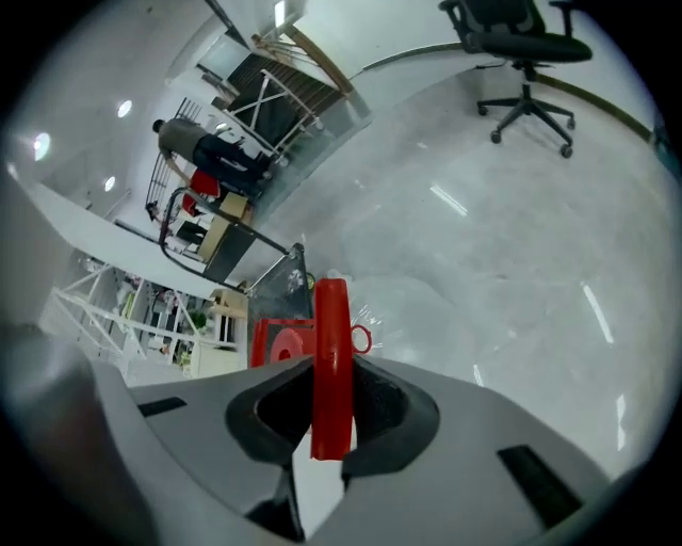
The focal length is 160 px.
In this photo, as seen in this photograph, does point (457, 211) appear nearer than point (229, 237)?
Yes

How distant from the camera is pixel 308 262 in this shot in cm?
107.1

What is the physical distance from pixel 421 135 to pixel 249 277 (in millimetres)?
1766

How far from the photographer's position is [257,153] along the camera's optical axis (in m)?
2.17

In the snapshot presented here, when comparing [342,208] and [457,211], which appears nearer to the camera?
[457,211]

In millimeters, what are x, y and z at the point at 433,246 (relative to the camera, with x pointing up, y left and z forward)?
(119, -387, 591)

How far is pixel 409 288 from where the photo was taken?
1.957 feet

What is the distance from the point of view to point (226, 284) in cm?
94.8

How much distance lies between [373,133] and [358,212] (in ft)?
1.60

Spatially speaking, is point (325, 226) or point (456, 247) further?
point (325, 226)

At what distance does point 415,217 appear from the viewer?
0.68 meters

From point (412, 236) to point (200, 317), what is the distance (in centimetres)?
206.9

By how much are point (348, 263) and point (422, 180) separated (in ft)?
1.94

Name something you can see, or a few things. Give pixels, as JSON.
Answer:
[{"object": "red handle", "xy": [333, 353]}]

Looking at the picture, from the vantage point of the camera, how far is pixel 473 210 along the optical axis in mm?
512

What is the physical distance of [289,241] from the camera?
126.8 centimetres

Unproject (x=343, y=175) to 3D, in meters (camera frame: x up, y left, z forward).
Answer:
(0.644, -0.038, 0.929)

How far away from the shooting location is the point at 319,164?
86.8 centimetres
